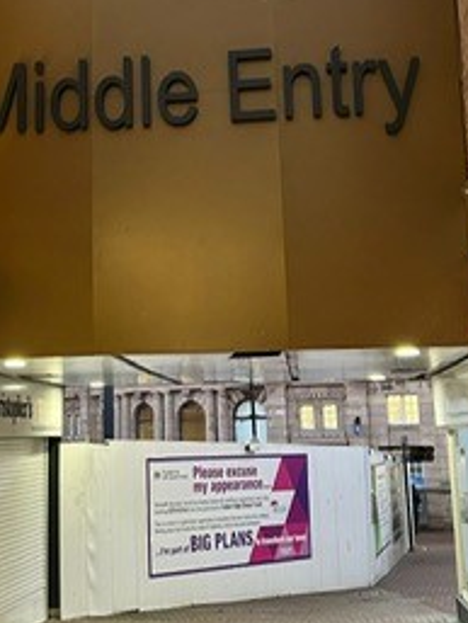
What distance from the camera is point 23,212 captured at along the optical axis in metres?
11.6

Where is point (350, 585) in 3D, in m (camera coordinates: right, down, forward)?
(1.72, 4.09, 17.90)

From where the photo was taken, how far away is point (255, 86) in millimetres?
11691

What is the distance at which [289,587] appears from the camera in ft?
55.6

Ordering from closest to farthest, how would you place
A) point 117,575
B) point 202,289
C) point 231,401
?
point 202,289 < point 117,575 < point 231,401

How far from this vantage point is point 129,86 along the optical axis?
11.7 metres

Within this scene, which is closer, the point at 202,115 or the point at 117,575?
the point at 202,115

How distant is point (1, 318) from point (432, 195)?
178 inches

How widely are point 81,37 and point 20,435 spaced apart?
4.73 meters

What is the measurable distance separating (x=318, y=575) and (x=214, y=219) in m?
7.67

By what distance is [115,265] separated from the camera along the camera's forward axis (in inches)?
454

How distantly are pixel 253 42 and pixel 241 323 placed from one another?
2.95 m

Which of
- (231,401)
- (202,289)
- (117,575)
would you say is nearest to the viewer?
(202,289)

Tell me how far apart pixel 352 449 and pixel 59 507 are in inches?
235

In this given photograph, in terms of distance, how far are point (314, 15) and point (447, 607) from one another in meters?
8.10

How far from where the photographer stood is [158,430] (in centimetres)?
4378

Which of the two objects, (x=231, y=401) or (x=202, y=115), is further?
(x=231, y=401)

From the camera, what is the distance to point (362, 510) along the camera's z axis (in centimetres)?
1864

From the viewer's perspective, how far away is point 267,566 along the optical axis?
1672cm

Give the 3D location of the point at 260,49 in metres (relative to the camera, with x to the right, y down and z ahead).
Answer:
(0.28, -2.74, 11.70)

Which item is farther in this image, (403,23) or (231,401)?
(231,401)

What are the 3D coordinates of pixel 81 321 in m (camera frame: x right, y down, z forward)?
(-1.55, 0.09, 11.50)

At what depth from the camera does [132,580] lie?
1509cm
